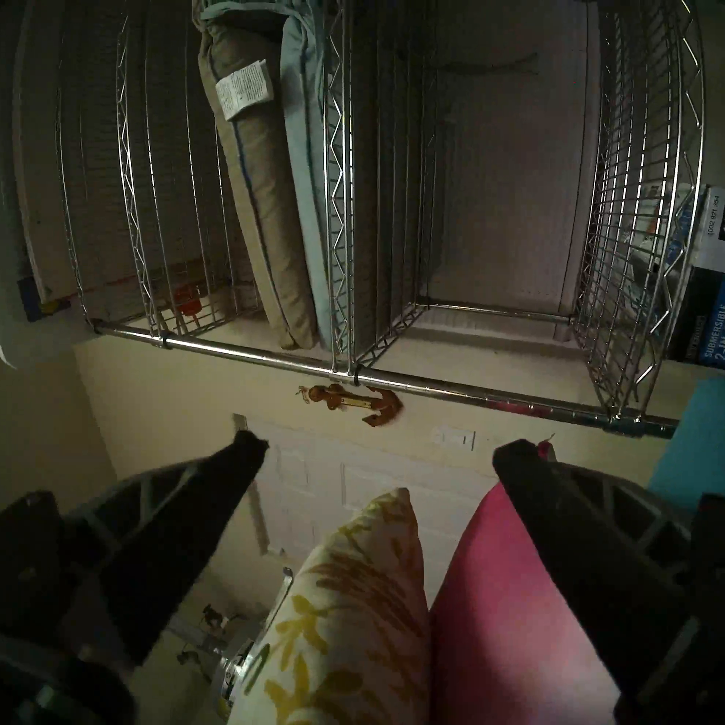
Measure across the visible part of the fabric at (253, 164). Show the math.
Physical size ≈ 44.9 cm
Opposite edges: (235, 27), (277, 333)
Size in pixels = √((277 - 235)² + (333 - 27)²) = 309 px
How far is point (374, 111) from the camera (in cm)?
47.8
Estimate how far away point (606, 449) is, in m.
0.903
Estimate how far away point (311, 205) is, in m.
0.471
